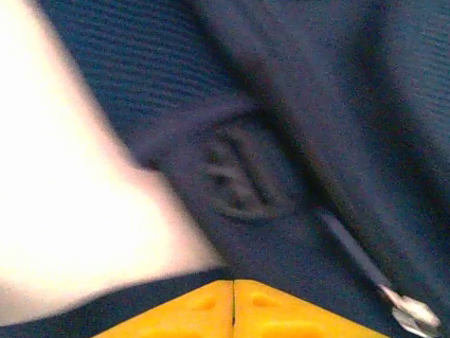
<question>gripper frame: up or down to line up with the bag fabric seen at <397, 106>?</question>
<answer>up</answer>
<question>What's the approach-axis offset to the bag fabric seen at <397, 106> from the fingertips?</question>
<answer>about 4.0 cm</answer>
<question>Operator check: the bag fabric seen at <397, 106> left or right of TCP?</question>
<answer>right</answer>
